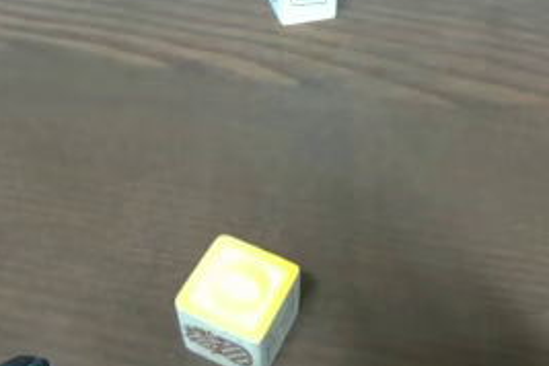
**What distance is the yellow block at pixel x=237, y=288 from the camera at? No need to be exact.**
0.21 m

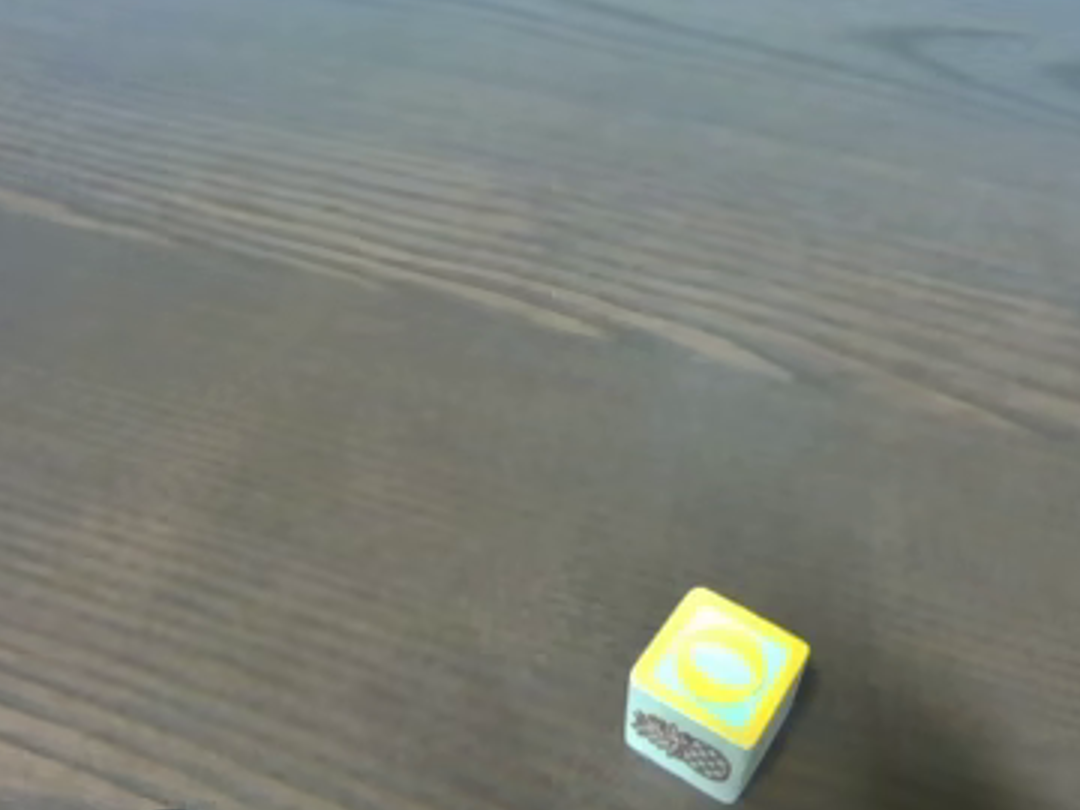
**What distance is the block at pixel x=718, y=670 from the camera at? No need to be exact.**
0.21 m

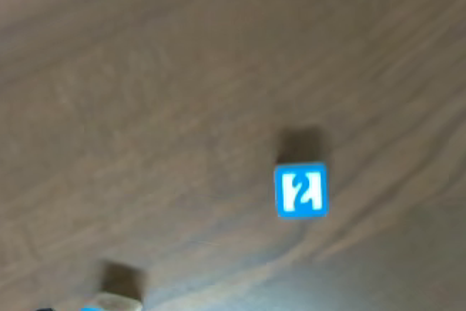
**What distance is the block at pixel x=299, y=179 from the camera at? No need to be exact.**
0.27 m

